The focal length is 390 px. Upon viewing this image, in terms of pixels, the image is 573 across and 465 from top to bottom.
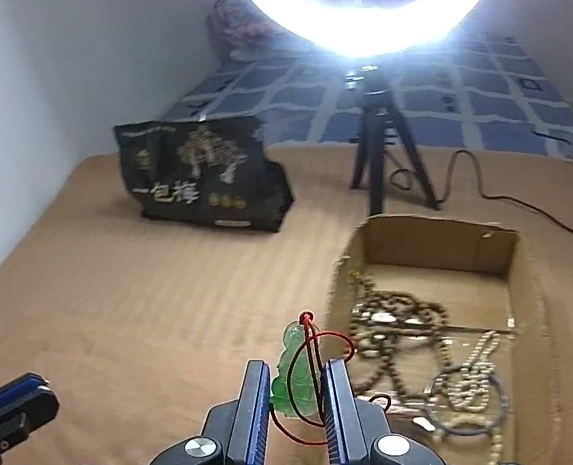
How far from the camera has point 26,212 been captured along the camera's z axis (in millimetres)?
614

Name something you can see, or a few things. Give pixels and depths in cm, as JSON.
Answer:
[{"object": "green pendant", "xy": [298, 378], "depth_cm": 11.9}]

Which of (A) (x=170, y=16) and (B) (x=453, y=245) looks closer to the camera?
(B) (x=453, y=245)

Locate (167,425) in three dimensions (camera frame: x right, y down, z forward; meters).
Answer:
(-0.107, 0.169, 0.307)

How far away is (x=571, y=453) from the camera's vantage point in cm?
21.6

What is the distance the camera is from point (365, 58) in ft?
1.202

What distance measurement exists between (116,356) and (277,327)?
177 mm

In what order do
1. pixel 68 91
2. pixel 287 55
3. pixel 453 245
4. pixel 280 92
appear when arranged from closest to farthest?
pixel 453 245 → pixel 68 91 → pixel 280 92 → pixel 287 55

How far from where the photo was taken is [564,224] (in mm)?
409

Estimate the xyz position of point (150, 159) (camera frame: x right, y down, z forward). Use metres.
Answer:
(-0.181, -0.100, 0.499)

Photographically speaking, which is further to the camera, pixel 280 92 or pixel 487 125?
pixel 280 92

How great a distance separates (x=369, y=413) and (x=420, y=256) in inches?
12.56

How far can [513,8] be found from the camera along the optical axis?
3.805 ft

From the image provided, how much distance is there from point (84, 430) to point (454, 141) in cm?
66.7

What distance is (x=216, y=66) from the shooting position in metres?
1.196

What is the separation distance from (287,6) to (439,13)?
0.146 m

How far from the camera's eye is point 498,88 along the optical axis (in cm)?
79.0

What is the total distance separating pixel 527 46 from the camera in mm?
1239
